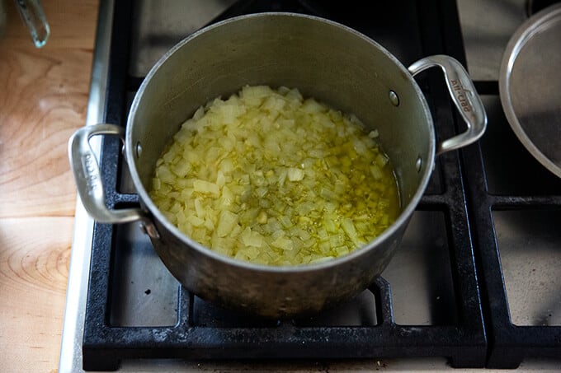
**Question:** Edge to edge, how wide is the pot rim? Use cm. A rough figure will do. Return JSON.
**Answer:** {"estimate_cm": 23}

**Question:** In the actual world, the pot rim @ (283, 268) is how far from the pot handle @ (94, 179)? Use cm. A rough figure will do. Return JSON.
**Answer:** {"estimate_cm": 16}

**Question:** Need the pot handle @ (94, 179)'s length. Use cm. A rough figure will do. Return JSON.
**Answer:** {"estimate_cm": 10}

